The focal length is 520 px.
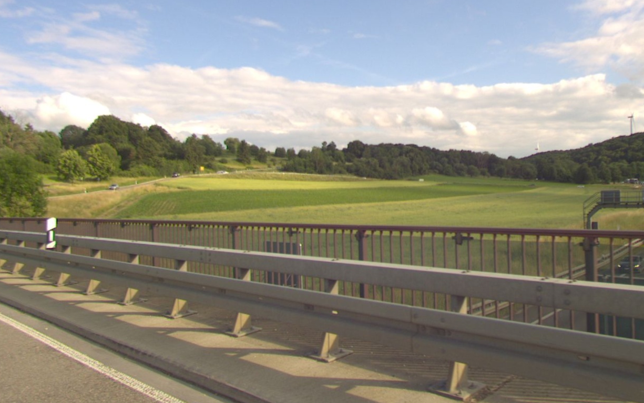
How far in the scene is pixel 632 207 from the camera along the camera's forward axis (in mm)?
45607

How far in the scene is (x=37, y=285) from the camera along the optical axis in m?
9.47

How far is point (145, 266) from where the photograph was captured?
9.29m

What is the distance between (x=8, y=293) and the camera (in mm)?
8976

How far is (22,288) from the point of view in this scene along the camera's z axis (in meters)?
9.49

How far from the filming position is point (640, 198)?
150 ft

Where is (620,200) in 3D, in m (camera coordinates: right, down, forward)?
(28.43, -0.13, 47.01)

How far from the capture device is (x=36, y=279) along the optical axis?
1044 cm

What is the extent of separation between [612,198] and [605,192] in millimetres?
833

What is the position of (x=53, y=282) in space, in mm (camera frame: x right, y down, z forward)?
(-4474, 1329, 9476)

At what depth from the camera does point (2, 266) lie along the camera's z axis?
41.0 ft

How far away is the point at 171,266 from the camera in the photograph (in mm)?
8585

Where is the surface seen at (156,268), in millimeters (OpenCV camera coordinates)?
(-2622, 1042, 8837)
